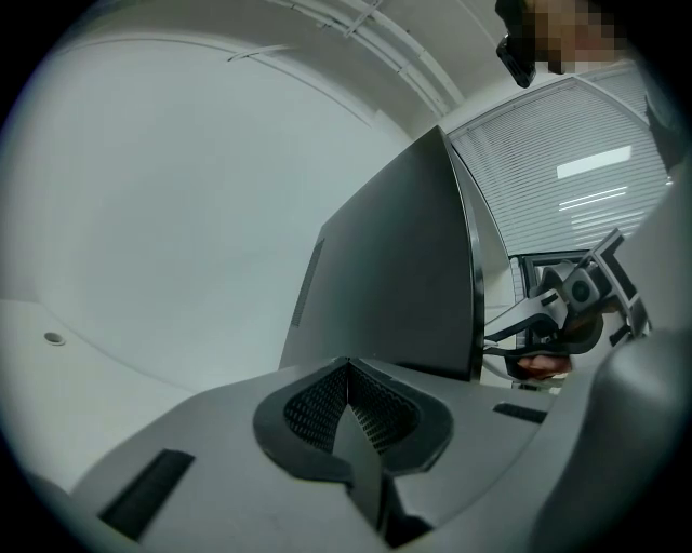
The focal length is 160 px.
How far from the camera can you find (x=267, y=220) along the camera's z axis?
0.393 meters

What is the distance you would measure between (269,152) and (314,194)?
20.9cm

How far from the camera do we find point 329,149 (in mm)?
567

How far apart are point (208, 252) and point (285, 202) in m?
0.246

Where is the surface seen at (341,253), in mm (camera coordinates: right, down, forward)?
(-7, -37, 248)

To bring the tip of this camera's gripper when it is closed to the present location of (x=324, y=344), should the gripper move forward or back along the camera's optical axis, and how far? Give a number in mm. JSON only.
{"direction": "forward", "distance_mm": 79}

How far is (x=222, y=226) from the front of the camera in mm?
329

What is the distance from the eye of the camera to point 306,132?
0.523m

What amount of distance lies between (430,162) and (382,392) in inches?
8.13

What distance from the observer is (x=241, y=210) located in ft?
1.180

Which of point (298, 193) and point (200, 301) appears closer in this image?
point (200, 301)

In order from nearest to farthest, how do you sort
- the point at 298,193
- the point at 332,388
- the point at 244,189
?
the point at 332,388
the point at 244,189
the point at 298,193

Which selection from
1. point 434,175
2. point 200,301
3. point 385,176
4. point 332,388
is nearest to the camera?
point 332,388

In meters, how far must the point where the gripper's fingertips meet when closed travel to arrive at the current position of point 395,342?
0.030

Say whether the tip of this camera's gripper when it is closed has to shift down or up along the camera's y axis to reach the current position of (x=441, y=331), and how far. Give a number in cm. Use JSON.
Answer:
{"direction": "up", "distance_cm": 2.2}

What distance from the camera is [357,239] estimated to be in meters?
0.218

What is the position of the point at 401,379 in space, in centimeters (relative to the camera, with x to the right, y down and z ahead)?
(2.8, 5.2, 7.2)

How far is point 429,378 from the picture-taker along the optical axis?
0.231 ft

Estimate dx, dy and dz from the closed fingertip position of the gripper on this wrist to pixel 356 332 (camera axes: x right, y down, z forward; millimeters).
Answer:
(2, 0, 43)

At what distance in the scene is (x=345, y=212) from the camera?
306 millimetres

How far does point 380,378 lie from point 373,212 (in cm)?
19.2

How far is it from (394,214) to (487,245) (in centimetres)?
27.7

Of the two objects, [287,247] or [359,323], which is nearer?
[359,323]

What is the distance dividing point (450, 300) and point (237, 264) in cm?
40.3

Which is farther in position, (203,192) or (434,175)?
(203,192)

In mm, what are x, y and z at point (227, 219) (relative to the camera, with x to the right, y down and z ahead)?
(-289, -141, 338)

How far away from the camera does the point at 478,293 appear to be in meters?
0.079
